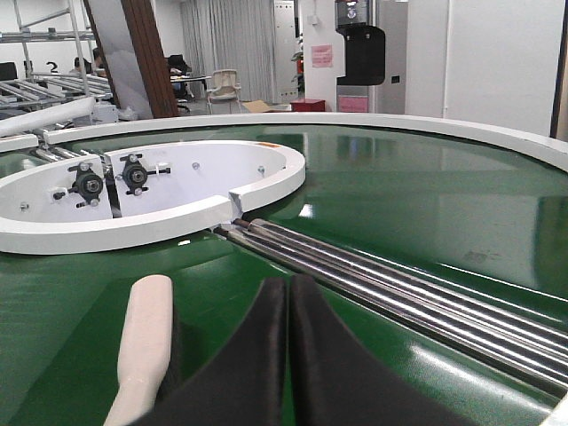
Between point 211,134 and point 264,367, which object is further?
point 211,134

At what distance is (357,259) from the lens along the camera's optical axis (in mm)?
556

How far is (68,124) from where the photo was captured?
6.708ft

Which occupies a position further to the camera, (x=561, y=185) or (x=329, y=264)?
(x=561, y=185)

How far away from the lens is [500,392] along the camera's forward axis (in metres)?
0.336

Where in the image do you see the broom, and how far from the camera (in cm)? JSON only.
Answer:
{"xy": [145, 342], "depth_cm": 32.6}

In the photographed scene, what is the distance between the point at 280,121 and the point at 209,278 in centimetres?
122.5

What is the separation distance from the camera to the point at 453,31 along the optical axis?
3.530m

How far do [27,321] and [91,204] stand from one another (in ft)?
2.097

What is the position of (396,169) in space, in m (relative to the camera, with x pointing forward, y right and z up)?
(0.957, 0.245, 0.063)

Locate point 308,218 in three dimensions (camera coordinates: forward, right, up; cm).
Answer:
(70.9, 4.0, -3.4)

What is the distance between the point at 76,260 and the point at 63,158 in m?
0.811

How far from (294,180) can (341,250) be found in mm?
258

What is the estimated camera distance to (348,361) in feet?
0.246

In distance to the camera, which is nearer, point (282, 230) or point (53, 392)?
point (53, 392)

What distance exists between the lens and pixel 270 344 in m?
0.082

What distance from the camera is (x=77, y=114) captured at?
1.924 meters

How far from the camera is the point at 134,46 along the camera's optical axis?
6.564 ft

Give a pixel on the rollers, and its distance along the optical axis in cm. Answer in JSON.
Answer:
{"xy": [399, 292], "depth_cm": 47.8}
